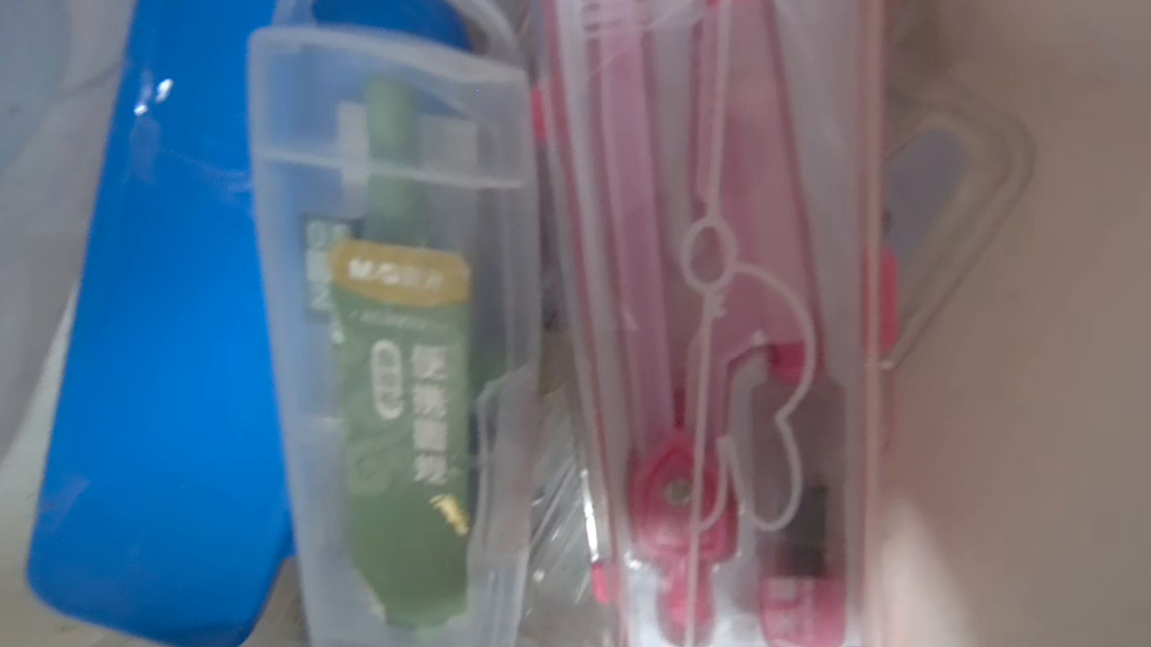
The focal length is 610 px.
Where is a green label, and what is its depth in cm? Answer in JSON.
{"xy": [399, 291], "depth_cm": 10.5}
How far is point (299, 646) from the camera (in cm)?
14.9
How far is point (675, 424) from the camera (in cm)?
11.1
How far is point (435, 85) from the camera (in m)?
0.10
